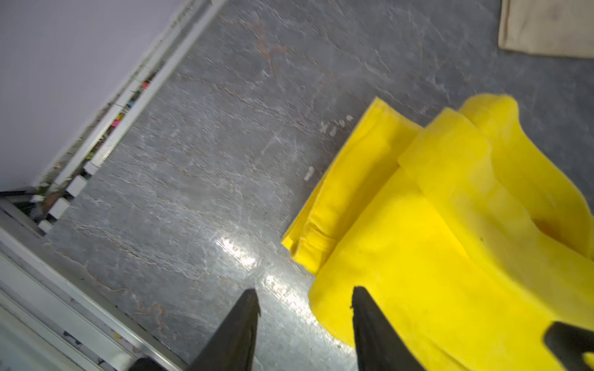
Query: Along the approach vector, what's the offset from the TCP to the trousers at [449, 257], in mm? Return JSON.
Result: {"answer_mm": 55}
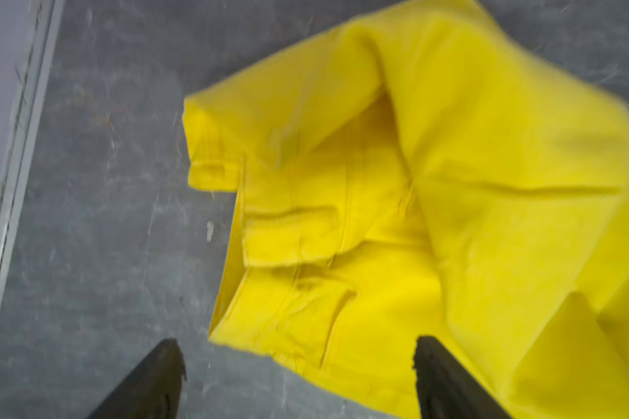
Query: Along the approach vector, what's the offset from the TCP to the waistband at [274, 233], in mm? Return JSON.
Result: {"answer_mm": 82}
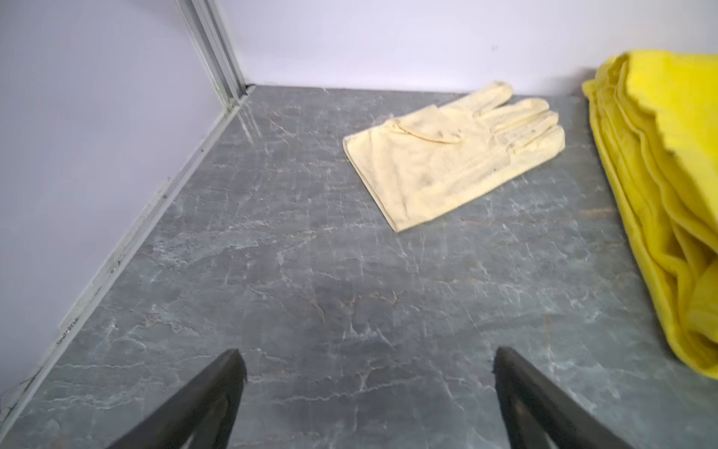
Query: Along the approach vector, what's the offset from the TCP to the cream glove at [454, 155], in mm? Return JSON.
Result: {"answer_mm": 212}
